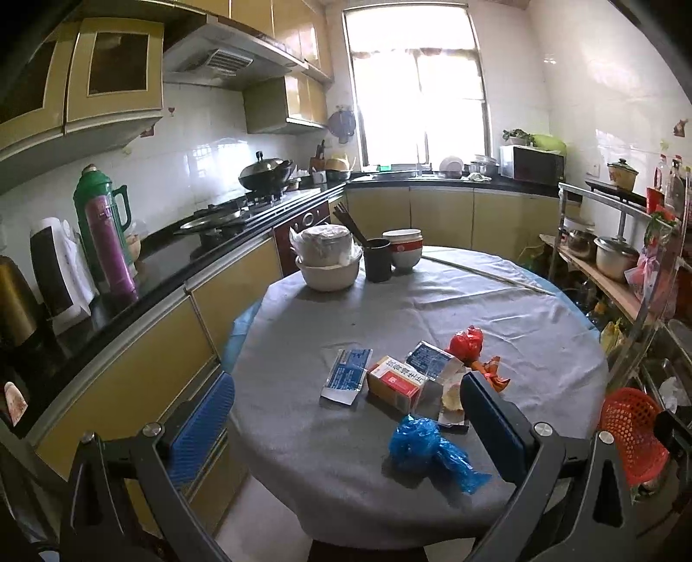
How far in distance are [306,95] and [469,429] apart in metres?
2.117

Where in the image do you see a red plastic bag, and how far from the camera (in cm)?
(465, 344), 40.6 cm

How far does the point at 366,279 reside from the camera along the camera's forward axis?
75.4 centimetres

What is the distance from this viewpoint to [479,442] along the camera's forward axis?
289 millimetres

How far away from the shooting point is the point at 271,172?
1.214 meters

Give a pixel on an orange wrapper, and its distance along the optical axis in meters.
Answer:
[491,372], 0.371 meters

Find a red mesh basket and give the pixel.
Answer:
(634, 432)

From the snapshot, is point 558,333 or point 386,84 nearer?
point 558,333

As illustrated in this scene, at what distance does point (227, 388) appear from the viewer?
101 millimetres

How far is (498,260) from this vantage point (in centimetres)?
77.9

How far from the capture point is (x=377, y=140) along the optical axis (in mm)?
2036

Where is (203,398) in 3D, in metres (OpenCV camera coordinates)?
(-0.053, 0.038, 0.084)

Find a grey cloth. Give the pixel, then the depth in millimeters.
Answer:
[433, 303], 606 millimeters

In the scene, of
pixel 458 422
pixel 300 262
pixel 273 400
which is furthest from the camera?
pixel 300 262

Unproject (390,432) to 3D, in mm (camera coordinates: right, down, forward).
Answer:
(62, 189, 331)

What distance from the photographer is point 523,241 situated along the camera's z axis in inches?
58.99

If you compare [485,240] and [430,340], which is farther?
[485,240]

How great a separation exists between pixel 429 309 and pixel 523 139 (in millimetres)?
1777

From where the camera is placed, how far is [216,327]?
664 millimetres

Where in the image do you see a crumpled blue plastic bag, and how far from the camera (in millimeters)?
(428, 450), 248 millimeters

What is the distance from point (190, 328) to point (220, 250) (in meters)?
0.228

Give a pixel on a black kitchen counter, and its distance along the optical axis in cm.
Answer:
[152,268], 58.9 cm

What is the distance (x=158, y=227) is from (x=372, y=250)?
0.975 metres
